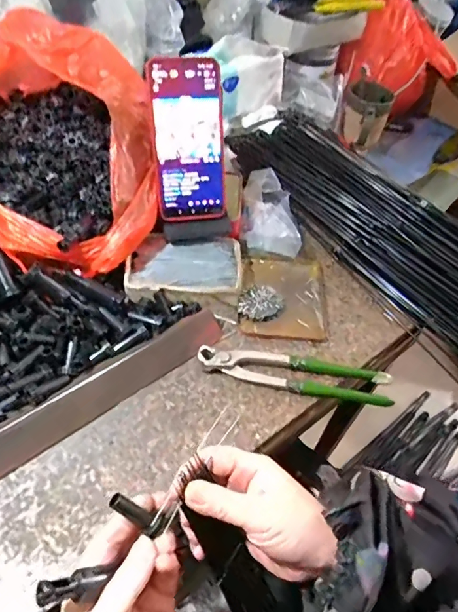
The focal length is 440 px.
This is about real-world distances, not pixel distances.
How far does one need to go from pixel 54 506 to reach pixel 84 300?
198 millimetres

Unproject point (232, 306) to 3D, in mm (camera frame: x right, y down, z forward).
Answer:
(4, 1, 496)

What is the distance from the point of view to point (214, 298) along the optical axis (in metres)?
0.488

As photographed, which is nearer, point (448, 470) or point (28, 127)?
point (28, 127)

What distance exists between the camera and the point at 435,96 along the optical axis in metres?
0.921

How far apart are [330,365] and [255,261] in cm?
17.1

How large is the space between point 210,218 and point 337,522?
349 mm

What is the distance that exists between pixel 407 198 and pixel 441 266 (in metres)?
0.102

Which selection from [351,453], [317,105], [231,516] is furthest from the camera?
[351,453]

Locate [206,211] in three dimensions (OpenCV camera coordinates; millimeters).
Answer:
(-26, -109, 510)

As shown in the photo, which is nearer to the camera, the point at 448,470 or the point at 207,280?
the point at 207,280

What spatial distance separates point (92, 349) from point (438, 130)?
0.958 meters

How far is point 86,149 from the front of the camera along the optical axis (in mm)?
498

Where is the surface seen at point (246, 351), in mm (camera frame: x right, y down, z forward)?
(19, 48, 460)

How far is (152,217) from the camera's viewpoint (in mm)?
487

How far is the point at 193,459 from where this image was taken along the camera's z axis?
0.302 m

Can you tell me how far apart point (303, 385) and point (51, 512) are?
0.250 metres

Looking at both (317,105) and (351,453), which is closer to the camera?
(317,105)

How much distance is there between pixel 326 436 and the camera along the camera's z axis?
1.108 meters

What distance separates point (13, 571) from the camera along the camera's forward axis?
1.084 feet

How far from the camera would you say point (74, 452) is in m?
0.389

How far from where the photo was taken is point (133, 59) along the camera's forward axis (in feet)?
2.159

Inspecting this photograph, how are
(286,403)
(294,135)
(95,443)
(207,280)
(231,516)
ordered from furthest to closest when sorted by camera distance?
(294,135)
(207,280)
(286,403)
(95,443)
(231,516)
